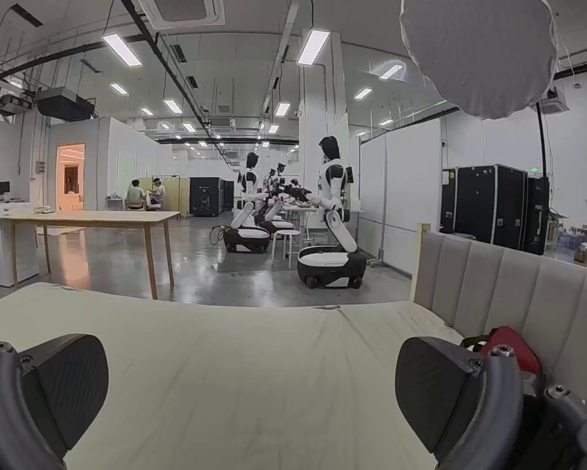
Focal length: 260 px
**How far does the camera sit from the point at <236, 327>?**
about 91 centimetres

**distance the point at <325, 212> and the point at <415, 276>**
about 151 centimetres

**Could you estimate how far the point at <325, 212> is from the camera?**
about 261 centimetres

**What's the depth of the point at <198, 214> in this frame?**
about 769 centimetres

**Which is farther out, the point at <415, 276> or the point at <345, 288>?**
the point at <345, 288>

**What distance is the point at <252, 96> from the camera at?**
about 821 centimetres

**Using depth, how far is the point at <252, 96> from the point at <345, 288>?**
about 804 centimetres

